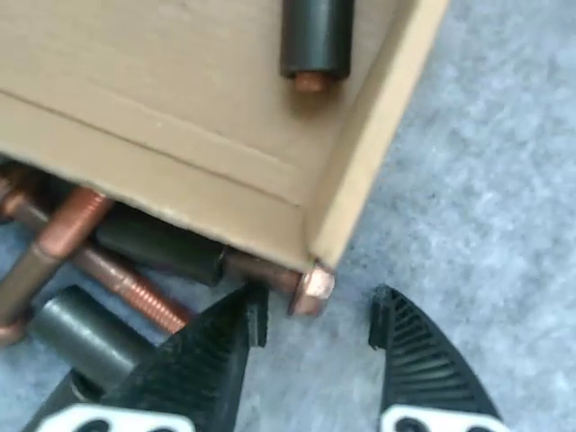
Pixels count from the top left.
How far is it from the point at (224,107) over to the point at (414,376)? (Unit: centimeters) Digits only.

8.0

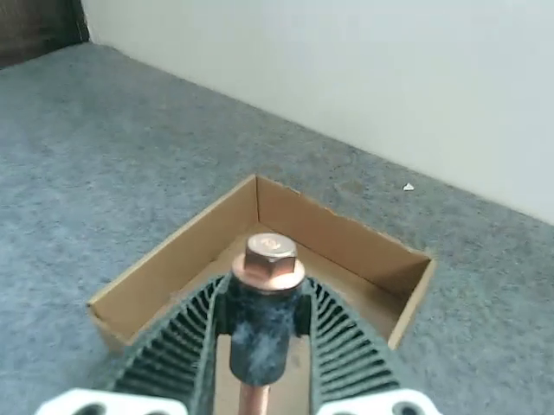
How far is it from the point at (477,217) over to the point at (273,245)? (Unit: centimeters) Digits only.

30.5

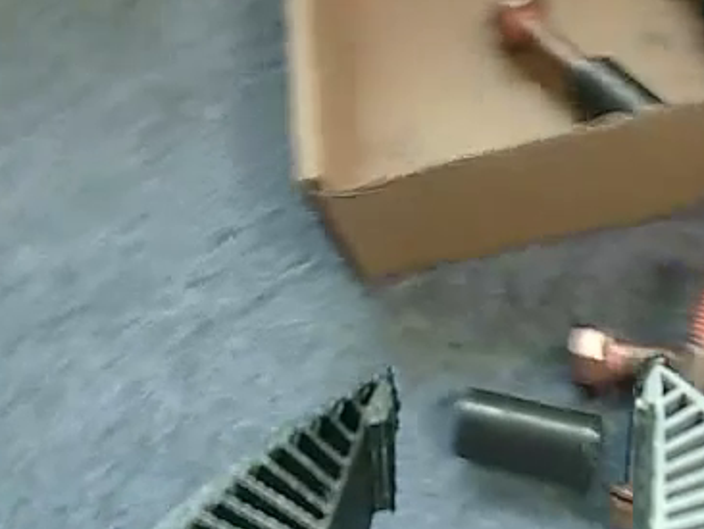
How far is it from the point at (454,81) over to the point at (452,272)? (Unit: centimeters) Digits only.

6.8

